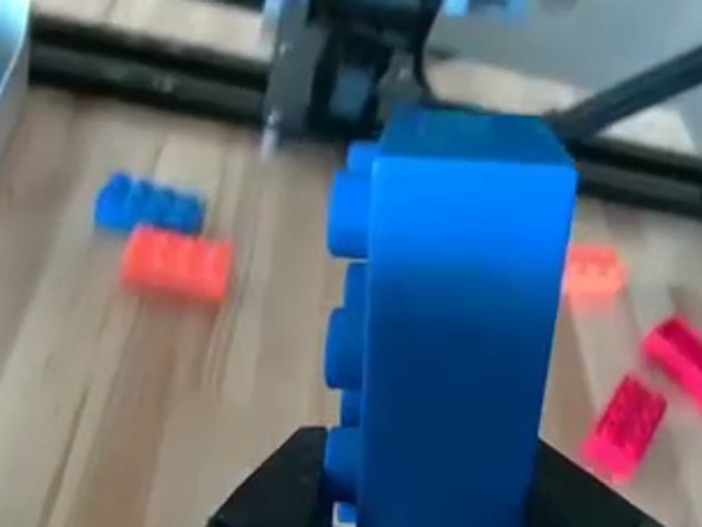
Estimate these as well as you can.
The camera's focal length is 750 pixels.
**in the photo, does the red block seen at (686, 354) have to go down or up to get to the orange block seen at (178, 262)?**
up

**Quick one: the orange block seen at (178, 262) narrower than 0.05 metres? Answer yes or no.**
yes

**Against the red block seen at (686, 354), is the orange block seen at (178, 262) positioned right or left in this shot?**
left

